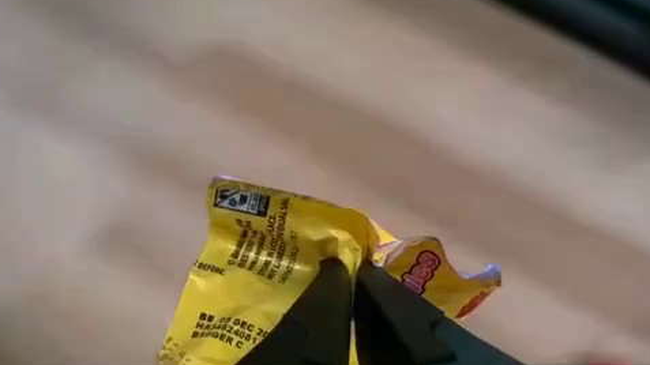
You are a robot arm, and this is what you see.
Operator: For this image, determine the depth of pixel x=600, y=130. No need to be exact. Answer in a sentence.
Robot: The camera sees pixel x=600, y=130 at a depth of 19 cm.
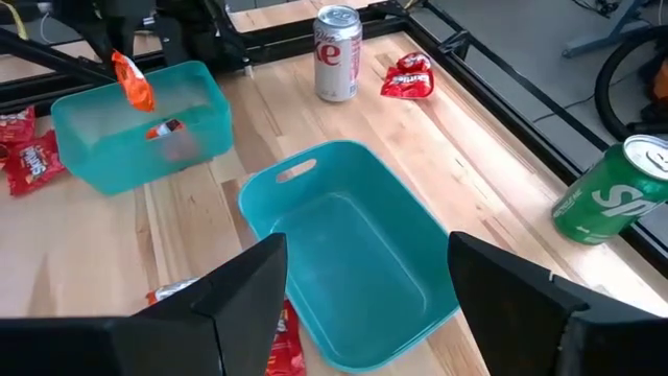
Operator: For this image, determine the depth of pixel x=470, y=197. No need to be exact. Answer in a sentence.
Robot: The camera sees pixel x=470, y=197 at a depth of 42 cm.
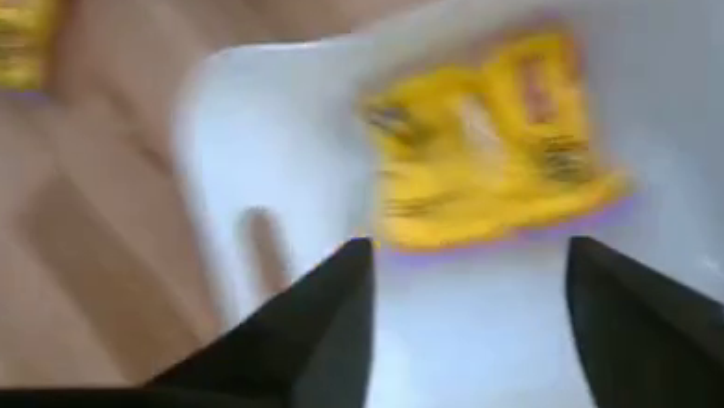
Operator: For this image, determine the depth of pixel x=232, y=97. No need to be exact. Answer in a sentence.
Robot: The camera sees pixel x=232, y=97 at a depth of 17 cm.
